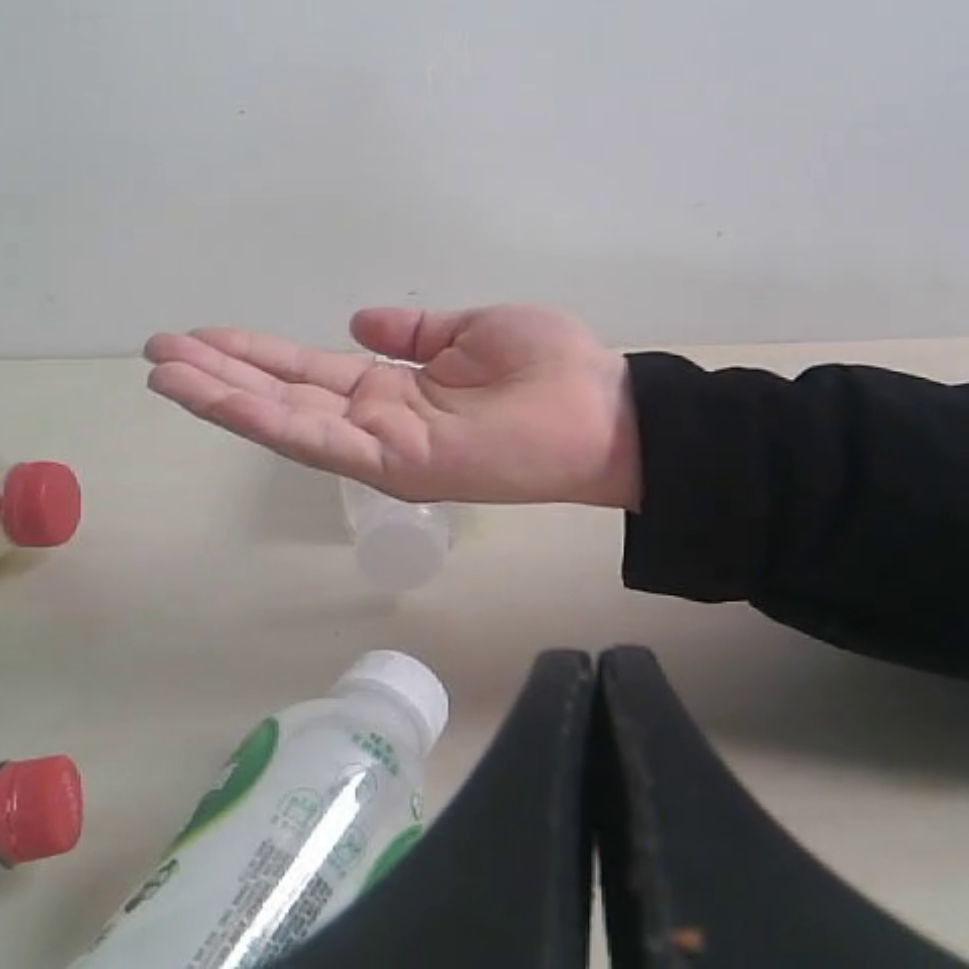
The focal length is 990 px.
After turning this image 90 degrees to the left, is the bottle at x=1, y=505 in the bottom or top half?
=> bottom
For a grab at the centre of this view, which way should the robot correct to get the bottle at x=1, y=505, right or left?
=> left
